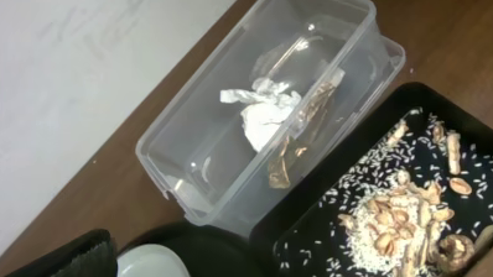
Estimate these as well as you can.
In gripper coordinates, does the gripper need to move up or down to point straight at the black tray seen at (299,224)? down
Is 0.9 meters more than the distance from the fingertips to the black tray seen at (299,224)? yep
